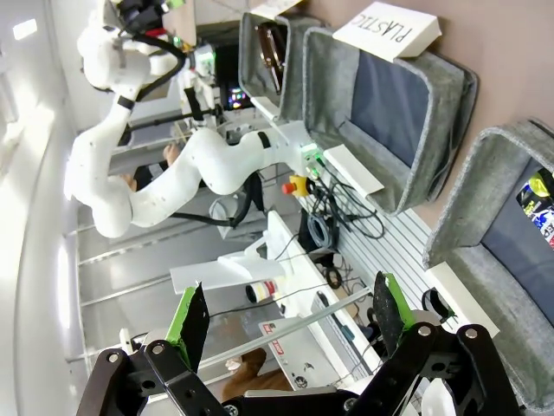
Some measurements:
Measured from the camera, the farther of the spot at (277, 234) and the spot at (325, 285) is the spot at (277, 234).
The real-world distance between the spot at (166, 267) and the spot at (325, 285) is approximately 278.4 centimeters.
In camera coordinates, the spot at (319, 246) has a depth of 113.0 centimeters.
From the viewpoint of this photo, the spot at (505, 233) is 34.7 centimeters away.
The spot at (166, 267) is at a depth of 341.3 centimeters.
The spot at (418, 220) is at a depth of 69.3 centimeters.
